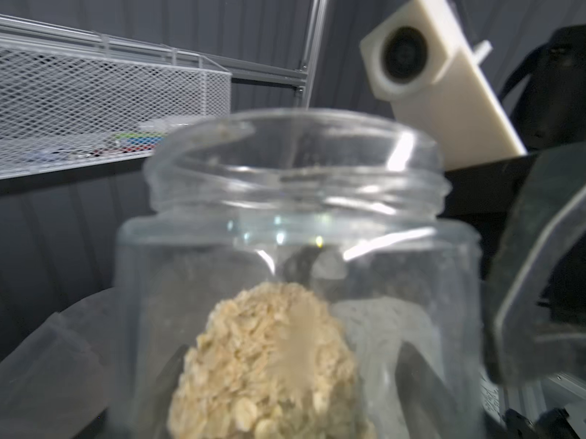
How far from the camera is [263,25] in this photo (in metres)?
0.543

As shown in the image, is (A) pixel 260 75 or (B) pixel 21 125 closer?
(B) pixel 21 125

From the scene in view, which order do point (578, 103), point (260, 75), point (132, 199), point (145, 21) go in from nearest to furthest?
point (578, 103)
point (145, 21)
point (132, 199)
point (260, 75)

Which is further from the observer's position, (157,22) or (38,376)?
(157,22)

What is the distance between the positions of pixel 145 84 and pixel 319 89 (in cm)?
50.2

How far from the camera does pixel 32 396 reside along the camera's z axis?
161mm

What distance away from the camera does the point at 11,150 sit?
0.841 ft

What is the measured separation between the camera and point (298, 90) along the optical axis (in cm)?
73.4

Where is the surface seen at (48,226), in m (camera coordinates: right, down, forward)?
(-0.375, 0.010, 0.374)

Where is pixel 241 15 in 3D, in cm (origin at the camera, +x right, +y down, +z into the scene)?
(-10.3, -38.3, 49.1)

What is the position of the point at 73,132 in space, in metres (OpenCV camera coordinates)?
(-0.286, -0.106, 0.317)

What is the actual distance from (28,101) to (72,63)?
66 millimetres

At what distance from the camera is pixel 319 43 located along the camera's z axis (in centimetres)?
67.2

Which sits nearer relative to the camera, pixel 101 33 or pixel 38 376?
pixel 38 376

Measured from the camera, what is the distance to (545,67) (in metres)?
0.131

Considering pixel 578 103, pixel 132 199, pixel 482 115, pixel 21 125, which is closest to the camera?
pixel 482 115

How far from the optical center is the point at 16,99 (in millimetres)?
268

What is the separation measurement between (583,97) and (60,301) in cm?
66.8

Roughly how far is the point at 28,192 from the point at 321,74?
685 mm

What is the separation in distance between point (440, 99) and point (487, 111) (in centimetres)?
1.8

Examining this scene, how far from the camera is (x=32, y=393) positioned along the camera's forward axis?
16.1 centimetres

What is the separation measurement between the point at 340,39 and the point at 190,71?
444mm

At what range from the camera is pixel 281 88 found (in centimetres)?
67.7
